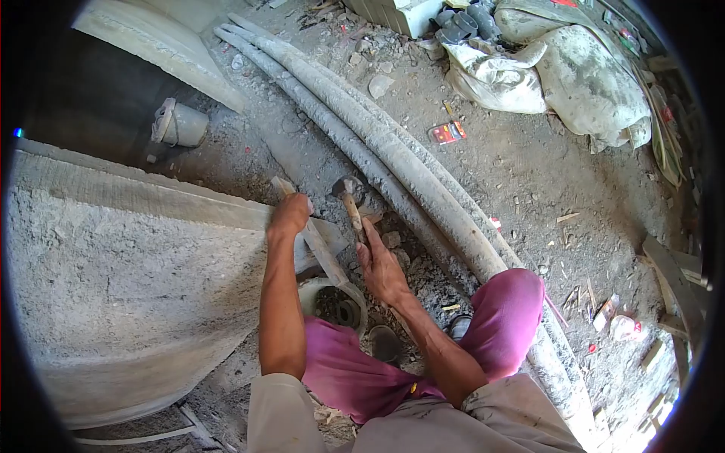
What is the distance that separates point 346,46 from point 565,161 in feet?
3.846

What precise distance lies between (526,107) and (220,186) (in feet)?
4.909

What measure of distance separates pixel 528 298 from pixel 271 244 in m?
0.423

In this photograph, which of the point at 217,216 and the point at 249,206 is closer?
the point at 217,216

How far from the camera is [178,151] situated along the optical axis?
4.767 feet

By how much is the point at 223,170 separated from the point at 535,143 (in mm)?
1544

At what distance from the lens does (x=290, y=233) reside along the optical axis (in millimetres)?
387

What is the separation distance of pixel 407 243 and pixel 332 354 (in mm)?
454

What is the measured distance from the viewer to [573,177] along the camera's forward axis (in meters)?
0.562

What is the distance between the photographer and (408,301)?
346 millimetres

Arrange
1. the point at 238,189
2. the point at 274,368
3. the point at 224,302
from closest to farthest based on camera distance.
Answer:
the point at 274,368 → the point at 224,302 → the point at 238,189

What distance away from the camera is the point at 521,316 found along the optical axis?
0.274 m

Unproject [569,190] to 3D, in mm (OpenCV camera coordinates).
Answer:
(741, -144, 570)

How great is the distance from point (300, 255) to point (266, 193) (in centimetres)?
56.2

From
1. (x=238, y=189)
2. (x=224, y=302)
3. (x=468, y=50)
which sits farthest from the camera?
(x=238, y=189)

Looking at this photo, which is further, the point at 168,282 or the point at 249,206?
the point at 249,206

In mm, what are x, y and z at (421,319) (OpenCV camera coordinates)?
(92, 137, 332)

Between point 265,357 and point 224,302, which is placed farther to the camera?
point 224,302

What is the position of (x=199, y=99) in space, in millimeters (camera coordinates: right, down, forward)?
(-1540, -1245, 1523)

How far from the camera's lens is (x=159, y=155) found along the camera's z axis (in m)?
1.695

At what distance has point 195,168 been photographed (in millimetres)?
1282

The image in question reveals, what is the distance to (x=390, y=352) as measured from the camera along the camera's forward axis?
0.643 m

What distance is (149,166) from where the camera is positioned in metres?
1.808
